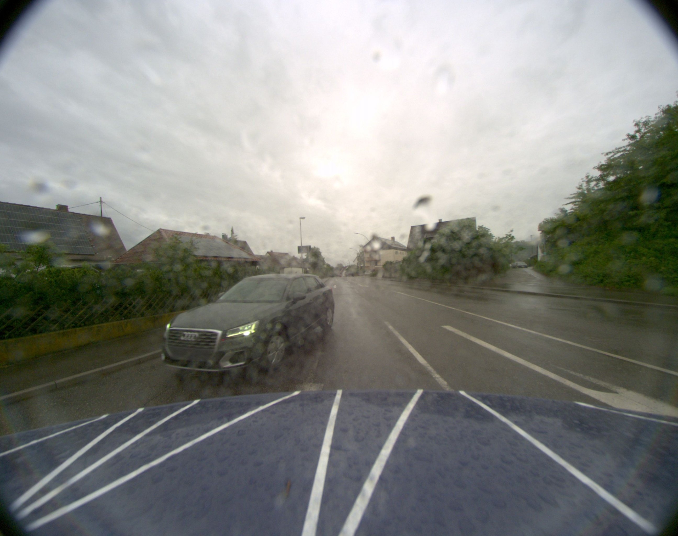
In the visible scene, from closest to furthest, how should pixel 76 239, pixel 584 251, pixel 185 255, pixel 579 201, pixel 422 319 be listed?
pixel 422 319, pixel 185 255, pixel 584 251, pixel 579 201, pixel 76 239

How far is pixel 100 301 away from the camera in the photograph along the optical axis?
19.0 feet

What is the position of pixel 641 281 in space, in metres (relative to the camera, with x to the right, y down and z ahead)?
(12.86, 0.46, 10.15)

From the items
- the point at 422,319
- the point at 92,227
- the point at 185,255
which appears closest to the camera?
the point at 422,319

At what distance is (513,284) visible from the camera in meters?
16.2

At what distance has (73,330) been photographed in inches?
211

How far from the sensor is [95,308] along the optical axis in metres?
5.58

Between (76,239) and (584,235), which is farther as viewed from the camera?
(76,239)

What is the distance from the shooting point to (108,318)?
579cm

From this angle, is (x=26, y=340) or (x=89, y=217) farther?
(x=89, y=217)

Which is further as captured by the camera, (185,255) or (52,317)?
(185,255)

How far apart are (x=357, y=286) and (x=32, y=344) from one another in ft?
63.7

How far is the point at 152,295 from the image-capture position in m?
6.83

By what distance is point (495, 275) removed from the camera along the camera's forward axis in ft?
68.2

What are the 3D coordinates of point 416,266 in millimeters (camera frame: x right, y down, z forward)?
(8908, -436, 27908)

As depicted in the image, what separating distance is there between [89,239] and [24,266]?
20.5 metres

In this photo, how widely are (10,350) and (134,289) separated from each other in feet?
7.09

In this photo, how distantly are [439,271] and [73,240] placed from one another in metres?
33.8

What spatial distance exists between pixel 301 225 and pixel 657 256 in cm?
2599

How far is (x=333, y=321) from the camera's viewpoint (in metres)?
6.55

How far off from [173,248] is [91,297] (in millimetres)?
5952

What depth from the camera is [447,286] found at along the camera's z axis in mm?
18744

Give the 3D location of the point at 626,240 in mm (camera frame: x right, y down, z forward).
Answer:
(16155, -1684, 13448)
